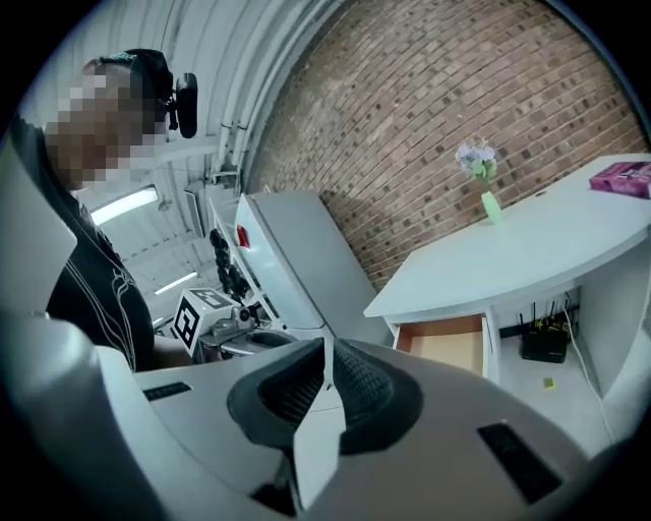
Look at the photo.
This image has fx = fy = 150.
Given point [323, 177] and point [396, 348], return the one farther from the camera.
Looks like point [323, 177].
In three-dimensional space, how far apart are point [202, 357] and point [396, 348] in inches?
Estimated: 22.1 inches.
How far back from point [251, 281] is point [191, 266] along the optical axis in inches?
89.2 inches.
